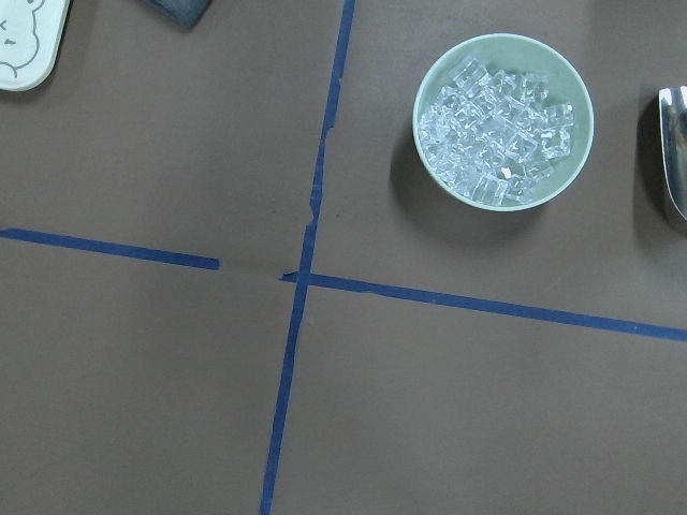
- the spot at column 427, row 101 depth (mm): 389
- depth reading for the spot at column 590, row 268 (mm): 421
- the spot at column 337, row 253 distance to camera (mm): 421
- point-to-point distance the spot at column 75, row 103–the spot at column 598, row 259 (mm): 468
- straight-line distance the spot at column 427, row 101 to the spot at column 525, row 399 (mm): 258
